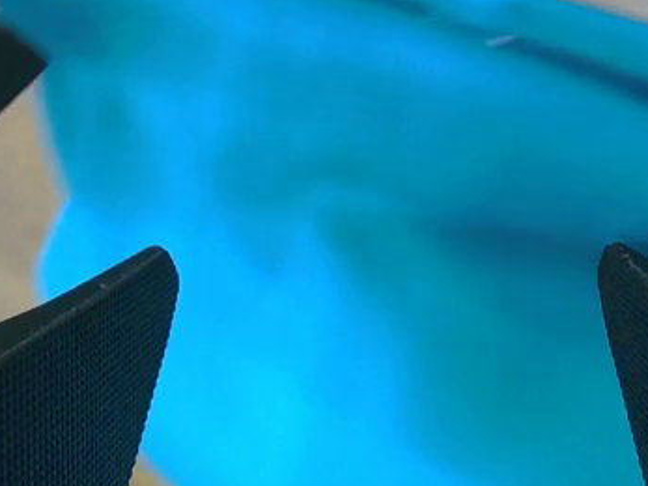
> Please determine how far apart point (583, 385) and point (372, 53) are. Give it in cm.
Approximately 9.7 centimeters
> Of point (232, 453) and point (583, 385), which sits deeper in the scene?
Point (232, 453)
> Checking: how far is point (413, 215) from my camera right now in cm?
Approximately 18.8 centimeters
> How far into the scene is point (372, 468), counting from the camera in cm?
Approximately 20.7 centimeters
> Is point (163, 40) in front of point (372, 53), as seen from the camera?
Nope
> what depth is point (120, 40) at
Give it in cm.
Approximately 23.3 centimeters
> Please determine how far apart point (163, 40) and point (372, 468) are. Give it in cm.
Approximately 13.9 centimeters
